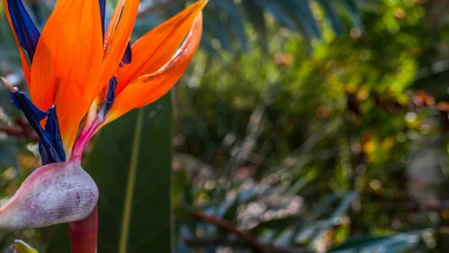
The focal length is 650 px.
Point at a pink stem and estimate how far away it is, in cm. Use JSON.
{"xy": [84, 139], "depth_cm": 36.3}
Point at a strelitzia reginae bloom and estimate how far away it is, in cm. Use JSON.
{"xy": [84, 84], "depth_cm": 34.7}
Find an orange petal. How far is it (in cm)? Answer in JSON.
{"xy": [69, 57], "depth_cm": 34.2}
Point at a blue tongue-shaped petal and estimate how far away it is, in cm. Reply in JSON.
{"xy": [19, 15], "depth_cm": 35.2}
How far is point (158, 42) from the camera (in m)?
0.37
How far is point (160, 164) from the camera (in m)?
0.47
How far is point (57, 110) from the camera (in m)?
0.35
